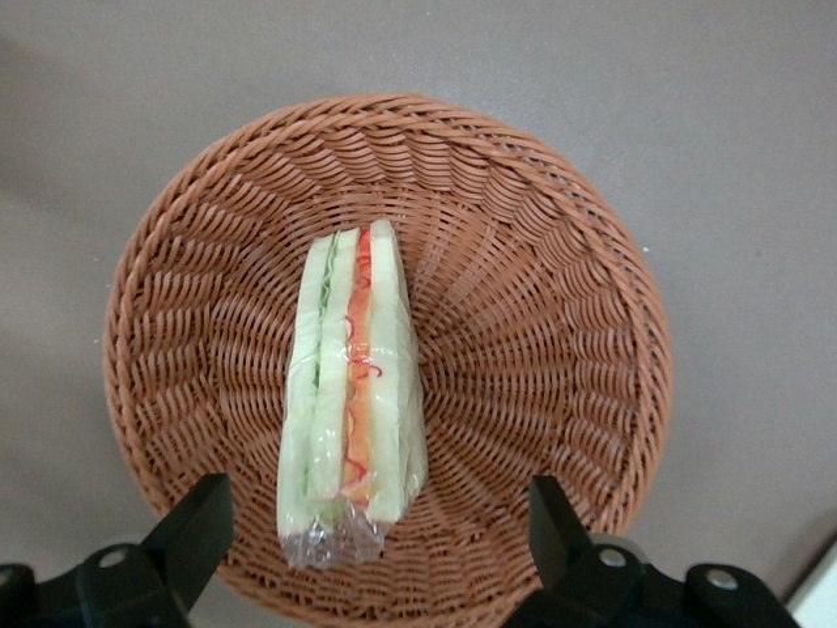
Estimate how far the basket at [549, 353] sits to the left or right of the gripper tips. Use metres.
0.09 m right
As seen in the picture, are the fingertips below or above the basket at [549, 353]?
below
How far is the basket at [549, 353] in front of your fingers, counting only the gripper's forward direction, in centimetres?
13 cm
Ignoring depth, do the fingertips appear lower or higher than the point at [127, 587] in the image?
higher
